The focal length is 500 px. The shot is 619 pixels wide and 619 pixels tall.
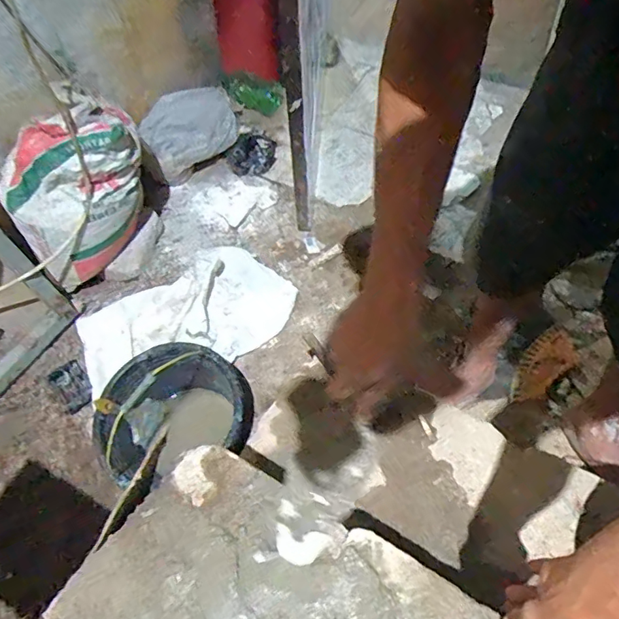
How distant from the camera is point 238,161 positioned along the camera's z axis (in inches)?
58.24

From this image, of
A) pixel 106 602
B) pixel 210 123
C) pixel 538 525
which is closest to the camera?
pixel 106 602

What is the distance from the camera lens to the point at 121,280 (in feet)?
4.282

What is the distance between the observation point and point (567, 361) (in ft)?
3.726

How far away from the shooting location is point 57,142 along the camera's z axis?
1.000 metres

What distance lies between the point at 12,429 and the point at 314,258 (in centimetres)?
83.3

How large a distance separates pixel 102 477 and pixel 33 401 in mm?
274

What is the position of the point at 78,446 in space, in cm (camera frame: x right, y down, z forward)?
(-52.3, 31.0, 111.8)

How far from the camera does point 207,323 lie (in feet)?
3.875

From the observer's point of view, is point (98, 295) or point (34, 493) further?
point (98, 295)

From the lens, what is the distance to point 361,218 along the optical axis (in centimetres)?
137.3

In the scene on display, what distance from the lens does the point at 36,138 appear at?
3.296 feet

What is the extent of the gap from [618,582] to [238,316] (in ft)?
3.269

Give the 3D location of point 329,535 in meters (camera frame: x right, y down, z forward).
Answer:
(0.020, 0.226, 0.497)

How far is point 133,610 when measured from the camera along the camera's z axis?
19.30 inches

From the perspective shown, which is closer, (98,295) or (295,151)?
(295,151)

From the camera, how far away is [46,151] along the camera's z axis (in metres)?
0.996

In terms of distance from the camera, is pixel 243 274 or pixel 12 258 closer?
pixel 12 258

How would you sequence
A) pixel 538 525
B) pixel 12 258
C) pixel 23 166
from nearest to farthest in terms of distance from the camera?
pixel 538 525, pixel 23 166, pixel 12 258

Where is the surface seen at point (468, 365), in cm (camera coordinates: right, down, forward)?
(33.1, 11.6, 106.0)

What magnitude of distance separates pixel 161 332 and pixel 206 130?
606 millimetres

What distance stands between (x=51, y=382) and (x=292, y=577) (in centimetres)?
91.7

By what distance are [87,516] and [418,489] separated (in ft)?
2.408
